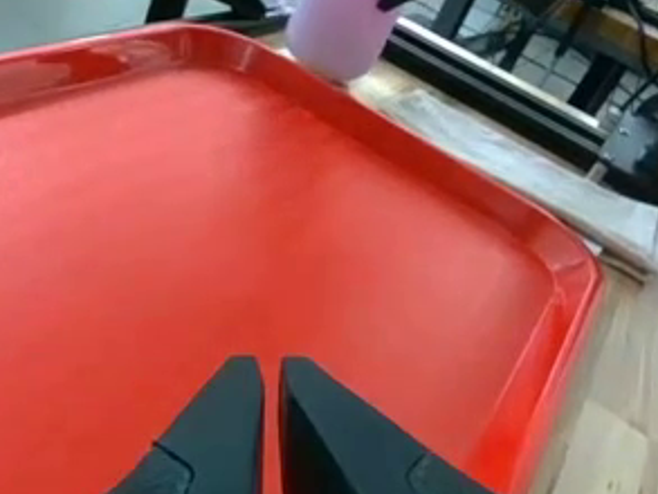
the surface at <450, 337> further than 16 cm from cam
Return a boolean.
True
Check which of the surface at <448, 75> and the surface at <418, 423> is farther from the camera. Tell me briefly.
The surface at <448, 75>.
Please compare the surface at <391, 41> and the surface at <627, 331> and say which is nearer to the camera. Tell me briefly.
Looks like the surface at <627, 331>.
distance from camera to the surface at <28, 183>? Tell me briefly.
Depth: 36.0 cm.
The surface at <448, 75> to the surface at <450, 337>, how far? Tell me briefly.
Roughly 41.6 cm in a straight line.
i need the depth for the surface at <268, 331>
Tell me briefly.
About 34.7 cm from the camera.
